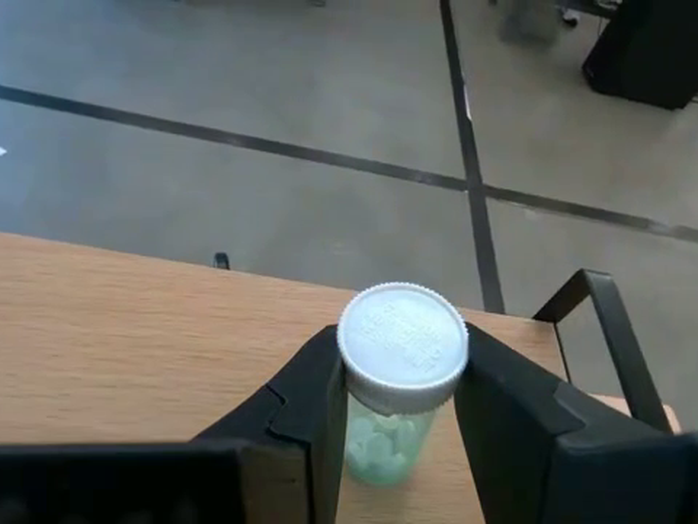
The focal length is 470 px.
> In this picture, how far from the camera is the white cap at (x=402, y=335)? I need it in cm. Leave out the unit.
9.4
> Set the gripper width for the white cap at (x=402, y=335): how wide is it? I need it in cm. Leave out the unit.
2.5
